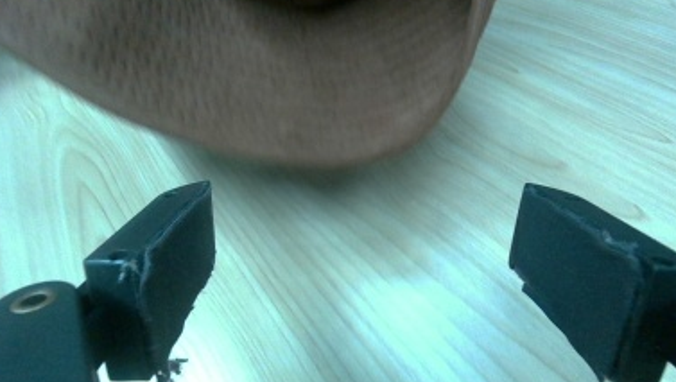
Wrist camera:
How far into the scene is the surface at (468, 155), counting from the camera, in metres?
About 0.230 metres.
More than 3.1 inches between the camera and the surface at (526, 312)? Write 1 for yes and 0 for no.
1
